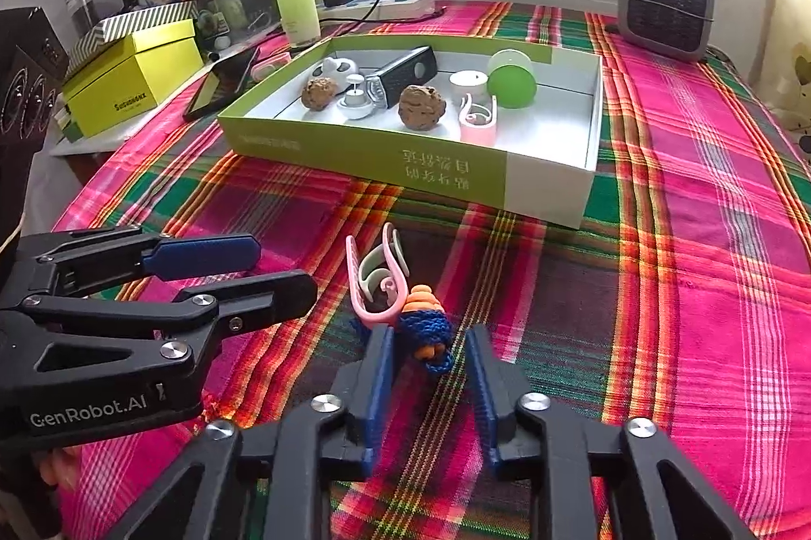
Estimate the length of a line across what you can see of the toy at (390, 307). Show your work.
Actual size ~ 2.8 cm
Edges: (359, 323), (429, 288)
Size in pixels = sqrt((429 - 359)**2 + (323 - 288)**2) = 78 px
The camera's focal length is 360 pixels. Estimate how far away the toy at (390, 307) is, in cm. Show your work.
Depth = focal length * actual size / size in pixels = 360 * 2.8 / 78 = 12.9 cm
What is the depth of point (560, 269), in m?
0.14
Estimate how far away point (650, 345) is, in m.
0.12
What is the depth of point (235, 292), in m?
0.10
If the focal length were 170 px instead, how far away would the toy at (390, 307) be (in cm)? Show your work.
Depth = focal length * actual size / size in pixels = 170 * 2.8 / 78 = 6.1 cm
